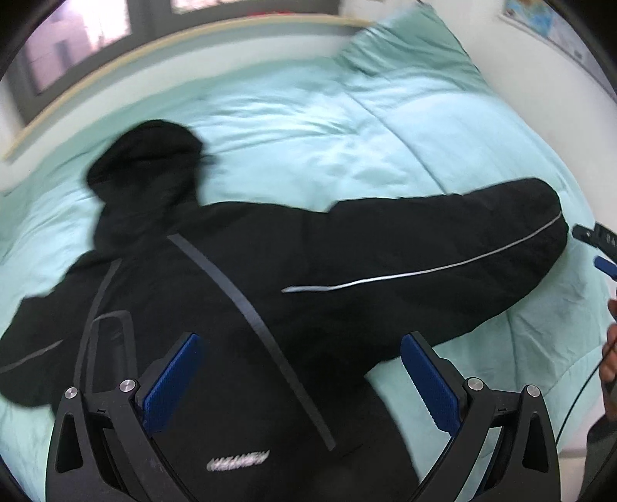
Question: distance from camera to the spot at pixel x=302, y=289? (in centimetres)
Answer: 29.2 cm

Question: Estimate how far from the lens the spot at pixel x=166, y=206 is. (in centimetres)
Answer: 32.6 cm

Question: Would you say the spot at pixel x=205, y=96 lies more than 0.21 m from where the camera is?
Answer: yes

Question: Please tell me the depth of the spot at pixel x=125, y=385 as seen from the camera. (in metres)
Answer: 0.063 m

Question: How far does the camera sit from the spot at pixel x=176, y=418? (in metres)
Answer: 0.216 m

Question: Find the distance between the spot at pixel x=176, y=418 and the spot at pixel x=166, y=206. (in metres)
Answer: 0.306 m

